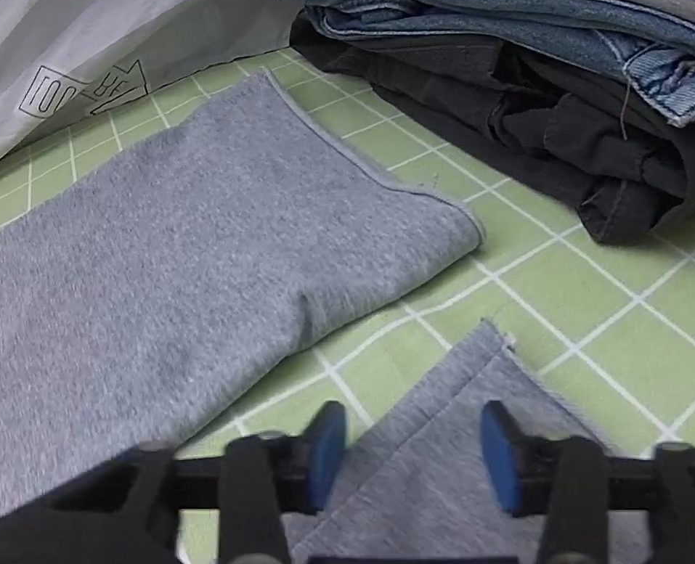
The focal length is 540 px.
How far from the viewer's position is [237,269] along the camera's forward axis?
23.6 centimetres

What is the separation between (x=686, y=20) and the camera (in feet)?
0.499

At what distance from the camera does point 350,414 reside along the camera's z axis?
180mm

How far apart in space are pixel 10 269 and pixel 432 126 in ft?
0.840

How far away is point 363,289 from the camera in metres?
0.206

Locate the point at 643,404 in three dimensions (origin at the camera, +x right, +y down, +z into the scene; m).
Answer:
(0.098, 0.042, 0.160)

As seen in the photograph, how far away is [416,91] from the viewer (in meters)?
0.288

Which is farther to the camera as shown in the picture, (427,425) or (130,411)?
(130,411)

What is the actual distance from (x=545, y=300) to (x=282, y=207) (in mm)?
133

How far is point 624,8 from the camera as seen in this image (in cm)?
16.7

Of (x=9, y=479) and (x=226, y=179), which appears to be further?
(x=226, y=179)

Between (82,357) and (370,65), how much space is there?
0.238m

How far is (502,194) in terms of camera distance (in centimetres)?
24.8

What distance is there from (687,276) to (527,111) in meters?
0.105

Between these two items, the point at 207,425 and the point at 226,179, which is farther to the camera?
the point at 226,179

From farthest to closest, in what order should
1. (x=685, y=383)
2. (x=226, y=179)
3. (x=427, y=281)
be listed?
(x=226, y=179), (x=427, y=281), (x=685, y=383)

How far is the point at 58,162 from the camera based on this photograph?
0.366 metres

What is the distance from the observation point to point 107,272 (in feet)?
0.842

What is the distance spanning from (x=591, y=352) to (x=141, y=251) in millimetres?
214

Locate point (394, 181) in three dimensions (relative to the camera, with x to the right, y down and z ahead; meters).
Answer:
(0.023, -0.049, 0.262)

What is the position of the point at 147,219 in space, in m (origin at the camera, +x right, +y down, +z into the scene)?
(-0.110, -0.033, 0.282)

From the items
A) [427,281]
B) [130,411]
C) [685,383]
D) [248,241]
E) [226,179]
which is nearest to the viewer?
[685,383]

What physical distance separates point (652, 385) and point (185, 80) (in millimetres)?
407
